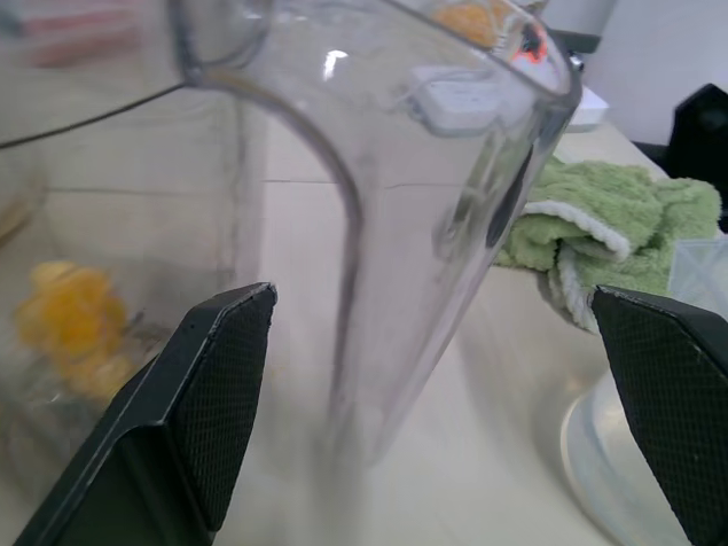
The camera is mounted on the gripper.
**Question:** At what distance from the camera does pixel (663, 365) appear in centimetres?
**Answer:** 7.5

**Question:** Need depth of pixel (198, 442) from the camera. Answer in centimetres.
**Answer:** 6.3

**Question:** How far away does pixel (447, 505) sit from the point where this was shot in centimetres?
**Answer:** 17.5

**Question:** Pixel (566, 396) or pixel (454, 524): which one is farther away from the camera?
**Answer:** pixel (566, 396)

**Question:** Length of the straight line joining pixel (566, 396) and pixel (454, 524) in centimetres?
**Answer:** 9.2

**Question:** How far off is pixel (427, 530) from whoever took this picture in centimetres?
**Answer:** 16.7

**Question:** Estimate how far from the lens pixel (527, 246) is. Answer in centimetres.
**Answer:** 26.5

